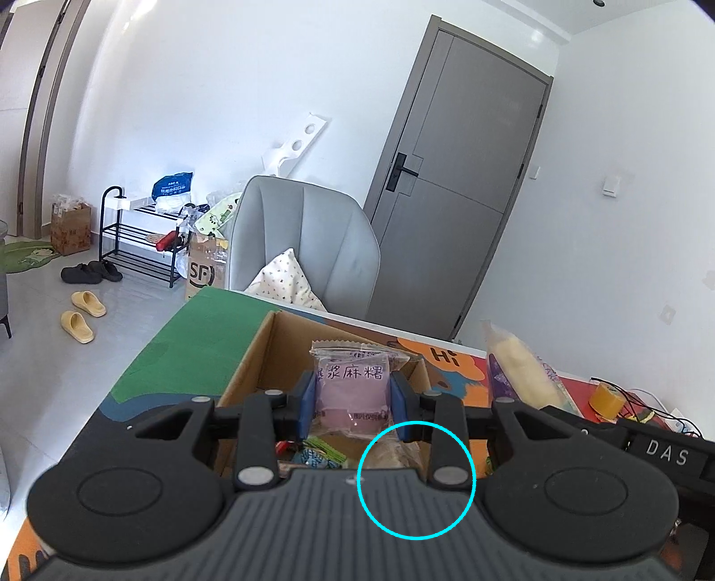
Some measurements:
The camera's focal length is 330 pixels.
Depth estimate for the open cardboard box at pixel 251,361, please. 0.8ft
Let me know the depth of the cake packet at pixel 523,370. 0.6ft
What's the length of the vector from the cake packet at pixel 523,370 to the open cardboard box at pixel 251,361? 0.6ft
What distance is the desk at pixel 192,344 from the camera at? 1.2ft
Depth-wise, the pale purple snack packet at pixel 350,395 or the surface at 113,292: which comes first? the pale purple snack packet at pixel 350,395
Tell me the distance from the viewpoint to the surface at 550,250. 4.5ft
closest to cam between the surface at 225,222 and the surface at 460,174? the surface at 225,222
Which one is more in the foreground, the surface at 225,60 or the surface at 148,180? the surface at 225,60
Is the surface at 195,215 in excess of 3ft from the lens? yep
